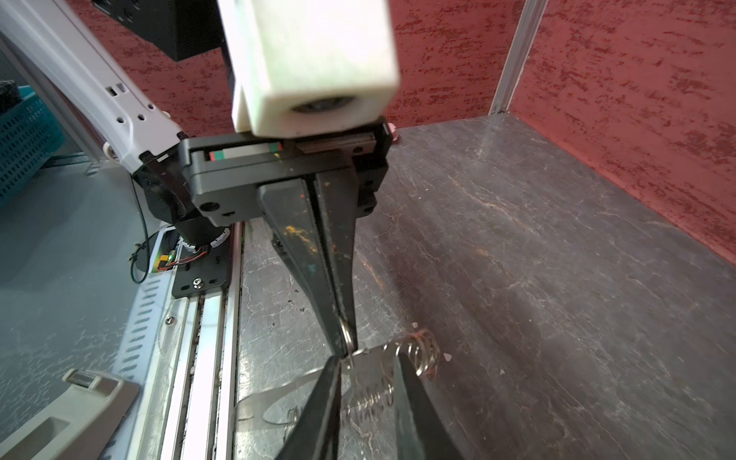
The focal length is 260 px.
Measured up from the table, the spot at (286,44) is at 12in.
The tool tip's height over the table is 8in.
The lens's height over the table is 12in.
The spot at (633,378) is 0in above the table.
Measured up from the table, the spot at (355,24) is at 12in.
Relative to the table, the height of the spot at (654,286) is 0in.
